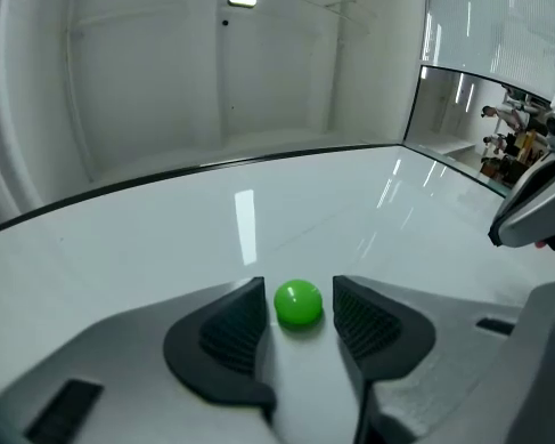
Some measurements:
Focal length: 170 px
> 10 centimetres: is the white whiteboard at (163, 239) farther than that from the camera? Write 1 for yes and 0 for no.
1
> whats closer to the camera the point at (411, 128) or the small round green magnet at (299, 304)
That's the small round green magnet at (299, 304).
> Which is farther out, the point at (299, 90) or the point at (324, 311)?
Farther: the point at (299, 90)
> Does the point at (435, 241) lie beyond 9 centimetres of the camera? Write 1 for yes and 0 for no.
1
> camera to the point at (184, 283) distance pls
Looks like 12.2 centimetres.
